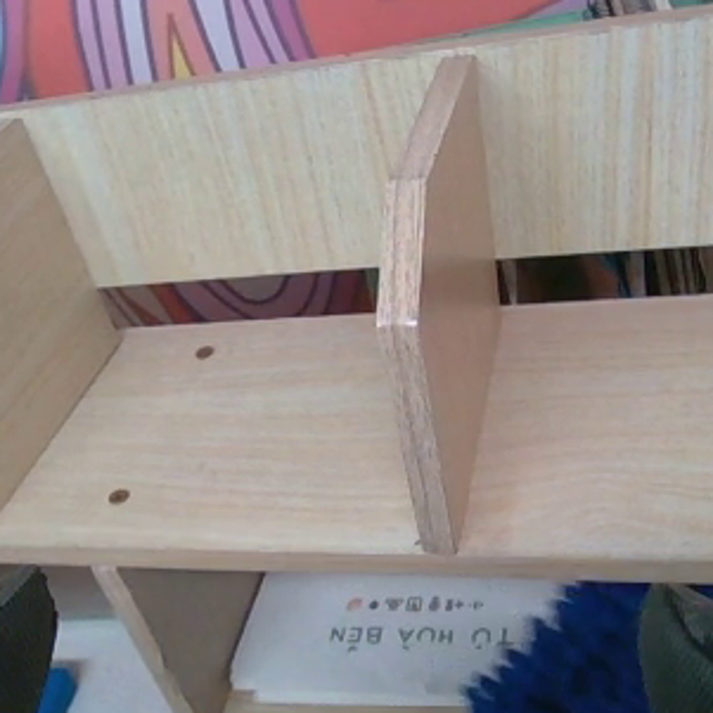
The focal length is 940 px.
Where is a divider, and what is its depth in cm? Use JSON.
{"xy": [439, 290], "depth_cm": 27.1}
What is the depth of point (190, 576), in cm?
40.2
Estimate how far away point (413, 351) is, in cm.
25.1
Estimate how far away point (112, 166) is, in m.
0.386
